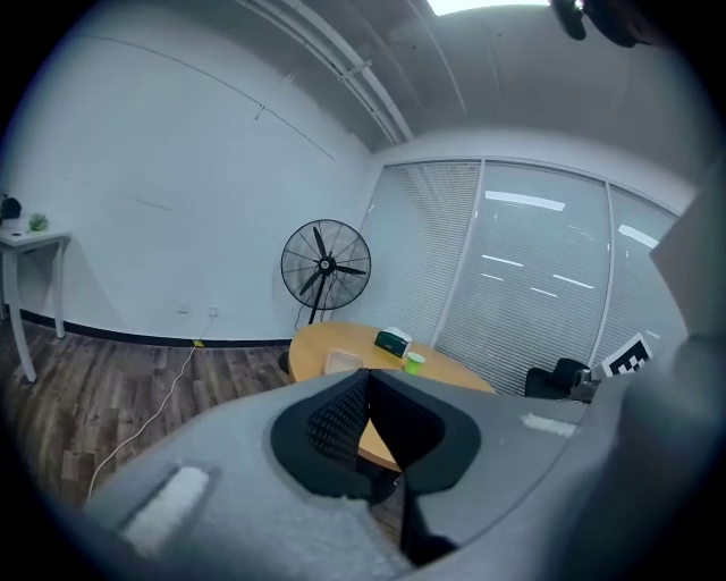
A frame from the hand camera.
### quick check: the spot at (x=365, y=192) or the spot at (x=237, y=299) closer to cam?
spot at (x=237, y=299)

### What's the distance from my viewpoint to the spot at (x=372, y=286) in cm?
159

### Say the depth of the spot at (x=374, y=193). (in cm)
175

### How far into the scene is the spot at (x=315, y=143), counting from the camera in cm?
130

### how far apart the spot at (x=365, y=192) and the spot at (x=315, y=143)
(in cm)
74

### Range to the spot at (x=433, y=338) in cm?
119

